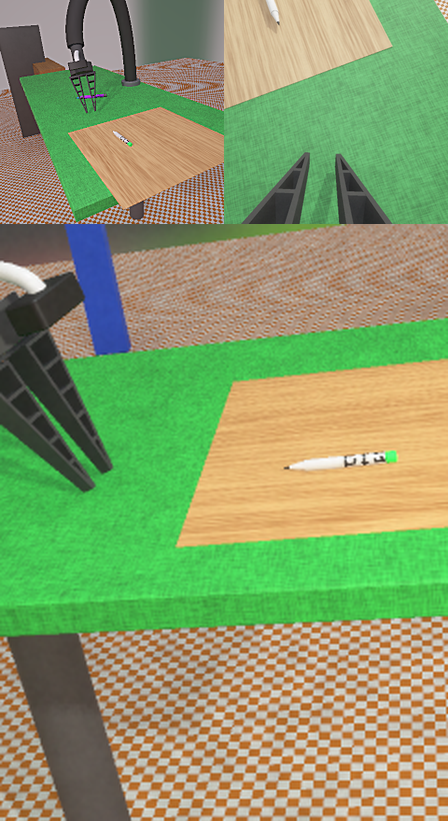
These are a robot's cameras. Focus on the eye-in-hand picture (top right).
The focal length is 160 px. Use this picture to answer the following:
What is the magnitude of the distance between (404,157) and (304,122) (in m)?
0.100

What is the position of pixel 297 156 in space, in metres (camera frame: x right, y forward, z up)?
(-0.037, 0.152, -0.044)

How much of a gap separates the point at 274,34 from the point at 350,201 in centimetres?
18.7

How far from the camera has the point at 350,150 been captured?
5.94 inches

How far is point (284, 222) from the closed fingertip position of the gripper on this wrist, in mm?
59

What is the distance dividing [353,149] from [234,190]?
0.399 ft

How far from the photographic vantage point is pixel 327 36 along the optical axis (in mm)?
177

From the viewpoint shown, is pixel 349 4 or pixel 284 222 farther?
pixel 349 4

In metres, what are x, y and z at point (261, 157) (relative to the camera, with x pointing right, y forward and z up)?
(-0.074, 0.154, -0.046)

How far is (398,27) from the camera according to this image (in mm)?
175

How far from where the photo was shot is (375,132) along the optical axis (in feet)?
0.502

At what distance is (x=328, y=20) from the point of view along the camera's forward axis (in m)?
0.181

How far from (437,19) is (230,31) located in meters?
0.236

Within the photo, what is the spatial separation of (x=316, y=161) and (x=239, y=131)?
0.087 meters

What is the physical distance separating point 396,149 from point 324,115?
7.5cm

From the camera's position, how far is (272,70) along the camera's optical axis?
172mm

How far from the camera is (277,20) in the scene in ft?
0.585

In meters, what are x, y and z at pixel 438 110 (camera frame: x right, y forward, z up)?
(0.097, 0.154, 0.001)

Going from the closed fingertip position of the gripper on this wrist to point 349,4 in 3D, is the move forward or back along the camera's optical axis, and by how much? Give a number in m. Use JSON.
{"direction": "forward", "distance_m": 0.043}

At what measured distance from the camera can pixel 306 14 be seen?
0.185 meters

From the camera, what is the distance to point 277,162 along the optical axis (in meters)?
0.152
